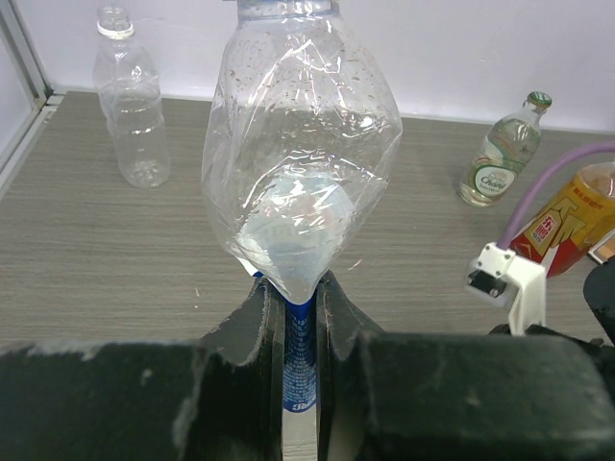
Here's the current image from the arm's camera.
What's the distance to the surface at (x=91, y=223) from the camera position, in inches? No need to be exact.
17

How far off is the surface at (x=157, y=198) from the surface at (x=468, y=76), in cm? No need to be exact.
57

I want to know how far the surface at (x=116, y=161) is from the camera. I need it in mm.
511

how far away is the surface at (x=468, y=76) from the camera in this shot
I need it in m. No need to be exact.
0.67

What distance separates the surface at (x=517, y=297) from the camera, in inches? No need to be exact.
10

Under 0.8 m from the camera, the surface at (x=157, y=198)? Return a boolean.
True

